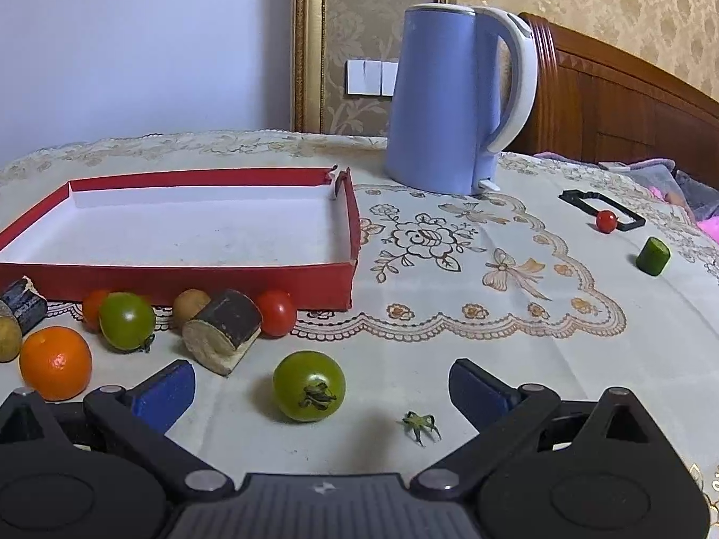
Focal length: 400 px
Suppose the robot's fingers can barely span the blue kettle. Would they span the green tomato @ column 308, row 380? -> yes
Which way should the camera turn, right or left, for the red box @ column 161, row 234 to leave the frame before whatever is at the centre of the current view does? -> right
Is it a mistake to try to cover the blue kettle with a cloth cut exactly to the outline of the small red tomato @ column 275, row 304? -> yes
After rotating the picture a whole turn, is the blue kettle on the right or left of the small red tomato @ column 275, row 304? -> right
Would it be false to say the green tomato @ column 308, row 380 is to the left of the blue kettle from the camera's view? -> no
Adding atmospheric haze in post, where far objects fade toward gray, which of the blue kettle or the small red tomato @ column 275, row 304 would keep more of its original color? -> the small red tomato
